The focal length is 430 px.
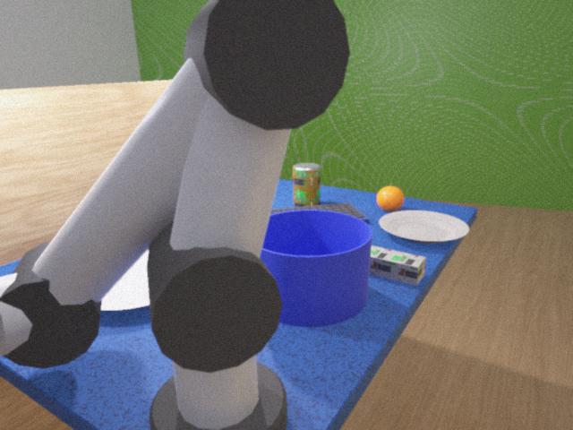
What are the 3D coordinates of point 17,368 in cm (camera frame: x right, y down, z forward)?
(-35.0, 20.0, 55.5)

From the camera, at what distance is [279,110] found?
12.45 inches

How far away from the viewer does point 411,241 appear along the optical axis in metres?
0.911

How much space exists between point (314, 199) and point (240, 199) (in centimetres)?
79.4

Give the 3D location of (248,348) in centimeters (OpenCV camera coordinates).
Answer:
(-3.3, 11.7, 37.3)

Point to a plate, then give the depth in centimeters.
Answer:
[423, 226], 99.0 centimeters

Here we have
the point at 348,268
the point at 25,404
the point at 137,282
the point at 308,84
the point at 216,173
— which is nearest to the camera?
the point at 308,84

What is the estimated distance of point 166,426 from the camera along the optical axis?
0.416 metres

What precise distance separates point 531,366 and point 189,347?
63.24 inches

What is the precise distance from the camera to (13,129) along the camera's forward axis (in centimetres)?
82.6

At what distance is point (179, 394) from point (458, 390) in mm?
1310

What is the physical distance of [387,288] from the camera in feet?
2.402

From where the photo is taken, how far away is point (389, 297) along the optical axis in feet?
2.301

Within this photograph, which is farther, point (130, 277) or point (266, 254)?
point (130, 277)

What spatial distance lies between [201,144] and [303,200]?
0.794 m

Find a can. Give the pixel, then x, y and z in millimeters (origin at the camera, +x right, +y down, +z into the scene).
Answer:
(306, 184), at (53, -78, 1113)

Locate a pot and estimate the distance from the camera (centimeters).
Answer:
(318, 278), 59.9 centimeters

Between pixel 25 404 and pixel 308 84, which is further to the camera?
pixel 25 404

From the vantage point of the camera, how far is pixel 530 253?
8.035 feet

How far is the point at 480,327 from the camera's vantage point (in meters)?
1.789
